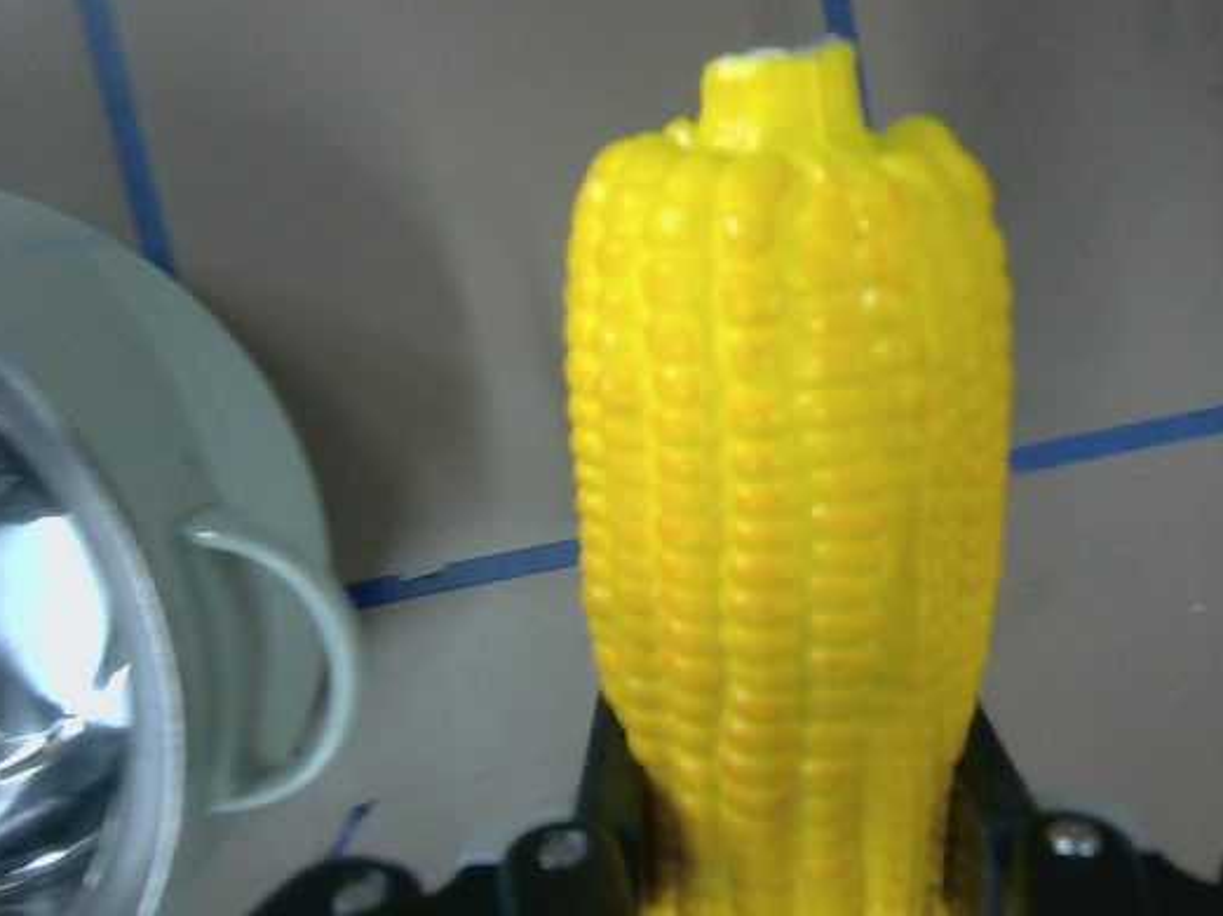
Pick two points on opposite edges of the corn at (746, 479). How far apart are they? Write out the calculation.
Real size: about 4.9 cm
Opposite edges: (576, 479), (1003, 479)
Apparent size = 1003 - 576 = 427 px
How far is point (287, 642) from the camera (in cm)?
29.8
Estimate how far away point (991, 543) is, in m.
0.13
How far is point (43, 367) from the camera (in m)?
0.25
